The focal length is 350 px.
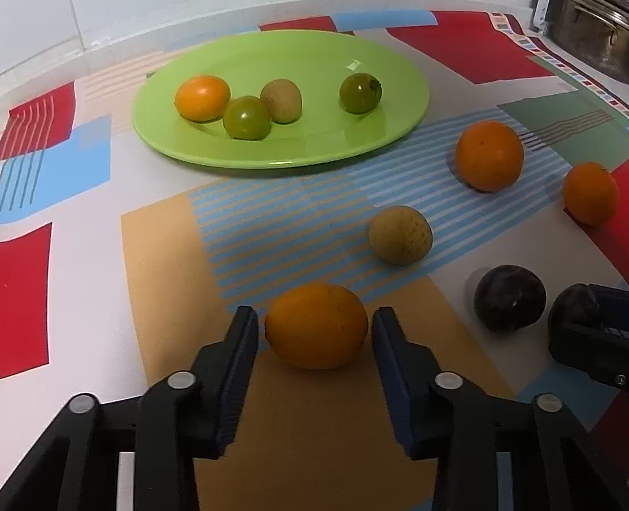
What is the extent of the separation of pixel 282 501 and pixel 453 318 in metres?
0.098

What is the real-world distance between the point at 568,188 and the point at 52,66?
0.456m

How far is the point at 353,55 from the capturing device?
10.43 inches

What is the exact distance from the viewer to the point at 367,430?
11.2 centimetres

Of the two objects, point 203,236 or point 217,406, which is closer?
point 217,406

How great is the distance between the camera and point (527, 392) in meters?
0.115

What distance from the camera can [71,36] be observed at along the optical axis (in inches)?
9.32

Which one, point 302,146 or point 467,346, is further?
point 302,146

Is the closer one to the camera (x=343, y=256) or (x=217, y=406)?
(x=217, y=406)

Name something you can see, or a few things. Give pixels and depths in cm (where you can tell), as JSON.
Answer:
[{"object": "small orange fruit", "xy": [317, 326], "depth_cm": 10.8}, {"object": "green plate", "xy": [392, 126], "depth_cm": 19.0}, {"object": "patchwork tablecloth", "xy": [3, 302]}]

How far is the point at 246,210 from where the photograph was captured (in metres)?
0.173

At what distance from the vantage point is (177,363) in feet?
0.412

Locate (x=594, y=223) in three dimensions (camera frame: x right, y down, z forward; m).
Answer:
(0.168, -0.015, 0.158)

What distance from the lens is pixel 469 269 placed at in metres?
0.152

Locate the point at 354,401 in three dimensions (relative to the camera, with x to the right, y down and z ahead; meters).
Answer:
(0.014, 0.053, 0.118)

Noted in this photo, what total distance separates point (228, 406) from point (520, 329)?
12.5 cm

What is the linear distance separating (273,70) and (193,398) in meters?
0.266

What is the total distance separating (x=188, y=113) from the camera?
0.657ft
